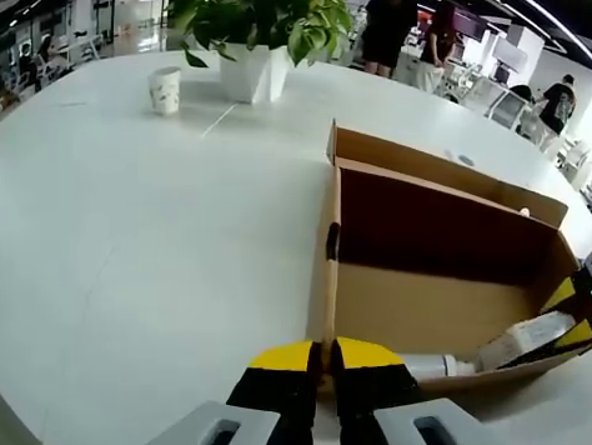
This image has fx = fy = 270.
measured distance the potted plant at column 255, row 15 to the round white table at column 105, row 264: 42 cm.
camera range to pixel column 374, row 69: 240 cm.
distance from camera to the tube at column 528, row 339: 11 cm.
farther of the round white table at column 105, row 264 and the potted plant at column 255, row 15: The potted plant.
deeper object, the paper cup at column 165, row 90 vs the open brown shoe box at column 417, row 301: The paper cup.
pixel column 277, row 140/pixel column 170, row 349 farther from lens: Pixel column 277, row 140.
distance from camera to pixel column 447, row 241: 24 cm.
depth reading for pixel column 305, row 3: 35 cm.
